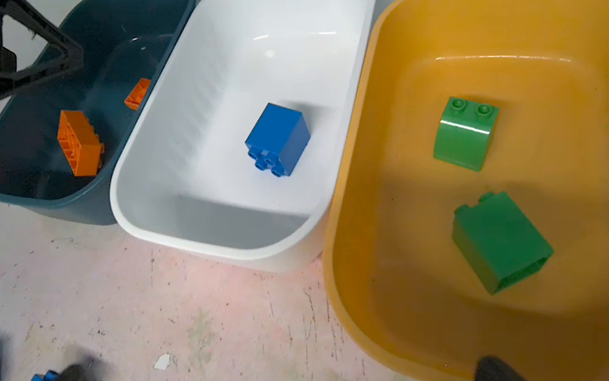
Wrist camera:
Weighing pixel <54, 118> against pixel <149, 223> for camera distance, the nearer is pixel <149, 223>.
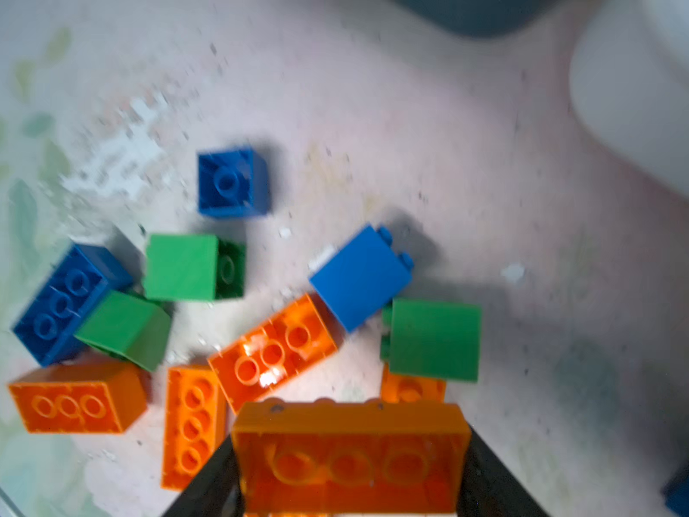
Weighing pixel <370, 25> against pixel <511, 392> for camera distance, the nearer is pixel <511, 392>.
